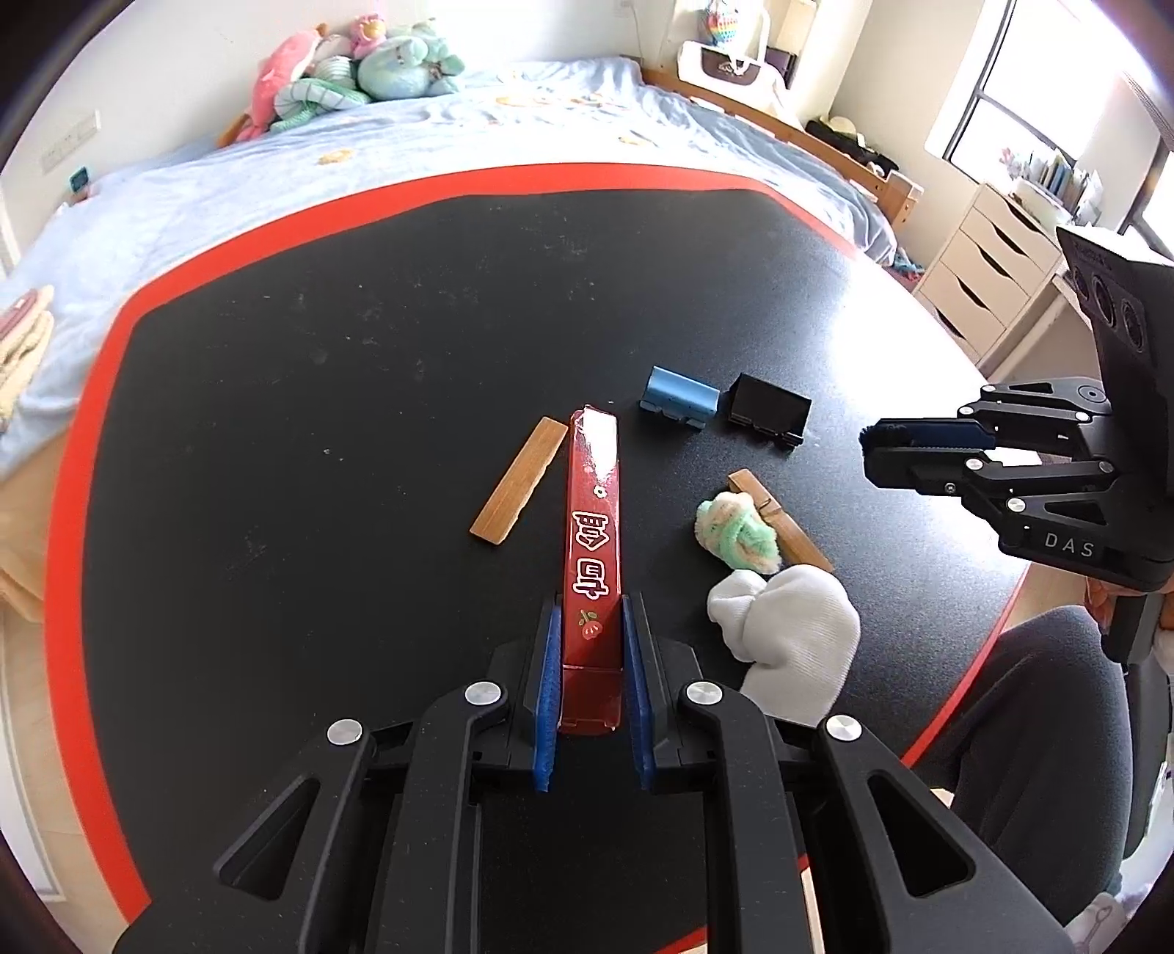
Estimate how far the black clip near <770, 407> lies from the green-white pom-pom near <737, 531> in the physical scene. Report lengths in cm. ~7.8 centimeters
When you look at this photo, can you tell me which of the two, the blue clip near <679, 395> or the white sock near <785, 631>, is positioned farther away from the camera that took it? The blue clip
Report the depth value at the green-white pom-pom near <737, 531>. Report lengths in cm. ~16.0 centimeters
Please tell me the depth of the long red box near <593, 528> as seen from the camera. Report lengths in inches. ~4.9 inches
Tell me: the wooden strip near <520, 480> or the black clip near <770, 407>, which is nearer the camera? The wooden strip
